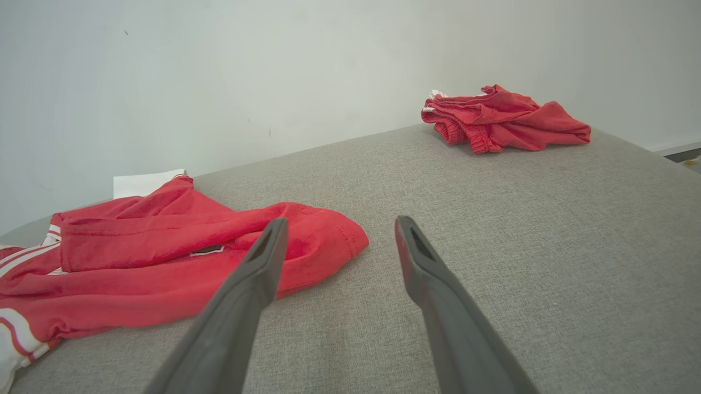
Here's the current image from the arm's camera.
Is the surface at (360,350) nearer to the point the photo was taken from than the surface at (118,262)? (yes/no)
yes
Tell me how far into the scene the surface at (539,66) sits, measured from the camera.
54.9 cm
Which is closer to the camera if you compare the surface at (580,329) and the surface at (425,196)?
the surface at (580,329)
How much distance separates the camera from the surface at (366,107)?
57.1 cm
How far back from the lens is the surface at (559,312)?
15.8 cm
How far off is the surface at (425,196) from the surface at (539,66)?
52.3 cm
how far apart the surface at (118,262) and the surface at (360,350)
24.0 cm
